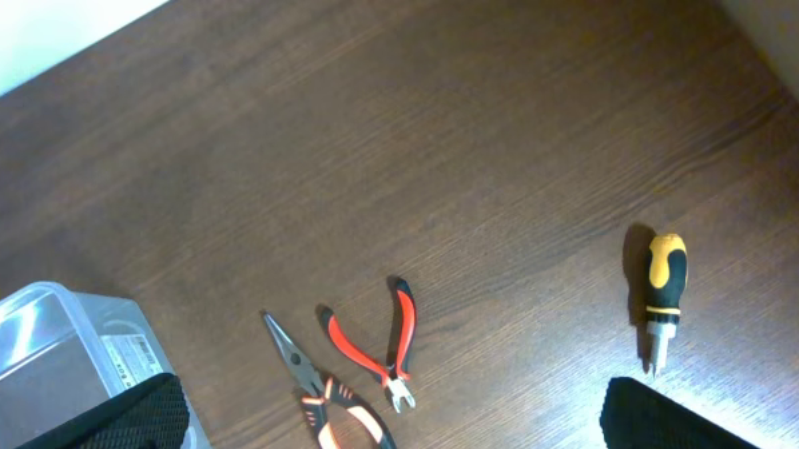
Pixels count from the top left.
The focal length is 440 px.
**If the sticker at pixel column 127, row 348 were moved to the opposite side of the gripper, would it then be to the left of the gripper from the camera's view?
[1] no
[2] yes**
1

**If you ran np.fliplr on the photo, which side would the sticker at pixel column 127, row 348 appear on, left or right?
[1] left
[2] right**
2

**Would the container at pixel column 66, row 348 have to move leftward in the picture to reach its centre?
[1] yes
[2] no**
2

